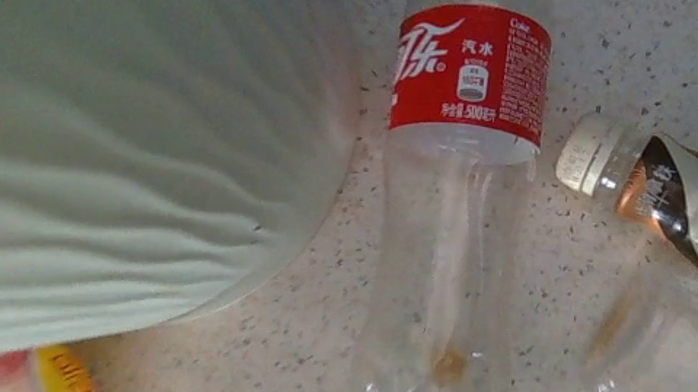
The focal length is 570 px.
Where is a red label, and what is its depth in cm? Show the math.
Pixel: (474, 63)
Edges: (398, 62), (545, 80)
Apparent size = √((545 - 398)² + (80 - 62)²) = 148 px
True size ≈ 5.7 cm
Distance = focal length · true size / apparent size = 570 · 5.7 / 148 = 22.0 cm
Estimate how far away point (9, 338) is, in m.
0.150
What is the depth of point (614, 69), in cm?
25.8
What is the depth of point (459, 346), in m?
0.257
